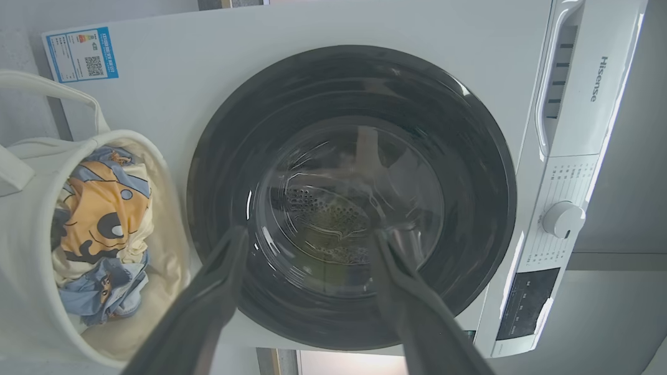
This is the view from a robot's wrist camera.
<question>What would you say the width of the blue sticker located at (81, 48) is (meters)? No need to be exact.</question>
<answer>0.07 m.</answer>
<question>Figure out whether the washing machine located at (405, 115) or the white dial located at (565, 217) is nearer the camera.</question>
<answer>The washing machine.</answer>
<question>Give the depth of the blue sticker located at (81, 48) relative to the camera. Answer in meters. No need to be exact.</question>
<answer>0.43 m.</answer>
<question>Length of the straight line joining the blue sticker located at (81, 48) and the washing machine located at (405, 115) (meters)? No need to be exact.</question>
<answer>0.47 m.</answer>
